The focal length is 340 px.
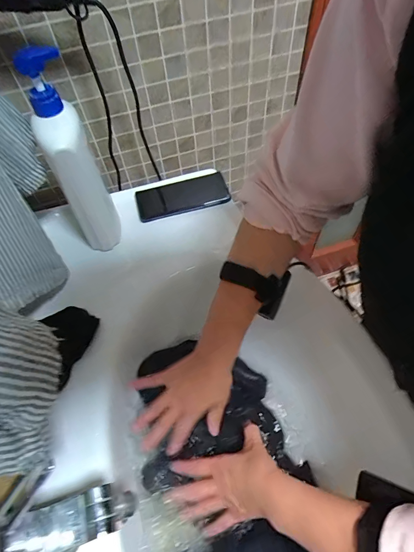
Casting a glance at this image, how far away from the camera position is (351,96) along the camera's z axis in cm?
23.2

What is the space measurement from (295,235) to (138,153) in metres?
0.51

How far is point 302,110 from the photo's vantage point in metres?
0.27

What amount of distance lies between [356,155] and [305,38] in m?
0.54

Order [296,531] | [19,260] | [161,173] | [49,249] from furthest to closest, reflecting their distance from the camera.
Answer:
[161,173] → [49,249] → [19,260] → [296,531]

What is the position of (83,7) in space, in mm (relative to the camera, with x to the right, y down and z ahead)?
(-168, -365, 463)

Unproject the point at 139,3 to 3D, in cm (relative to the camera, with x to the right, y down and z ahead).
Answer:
(-10.5, -42.3, 52.9)

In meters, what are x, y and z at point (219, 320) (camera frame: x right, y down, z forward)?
(0.016, 0.057, 0.438)

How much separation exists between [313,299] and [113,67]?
0.52 meters

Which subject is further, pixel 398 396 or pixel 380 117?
pixel 398 396

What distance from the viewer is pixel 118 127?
0.68 m

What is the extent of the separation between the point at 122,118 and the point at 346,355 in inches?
23.50

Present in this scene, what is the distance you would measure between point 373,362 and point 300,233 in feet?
0.95

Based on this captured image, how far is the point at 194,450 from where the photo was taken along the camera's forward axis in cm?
50.4

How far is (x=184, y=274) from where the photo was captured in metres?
0.57

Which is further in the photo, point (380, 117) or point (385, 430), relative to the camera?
point (385, 430)

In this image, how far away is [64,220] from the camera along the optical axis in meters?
0.62

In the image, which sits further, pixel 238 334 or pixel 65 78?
pixel 65 78

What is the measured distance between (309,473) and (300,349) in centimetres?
17.6

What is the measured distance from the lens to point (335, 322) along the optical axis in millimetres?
560

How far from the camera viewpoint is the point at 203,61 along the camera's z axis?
0.64 metres

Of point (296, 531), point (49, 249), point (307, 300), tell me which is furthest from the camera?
point (307, 300)

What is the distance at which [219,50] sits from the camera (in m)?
0.62
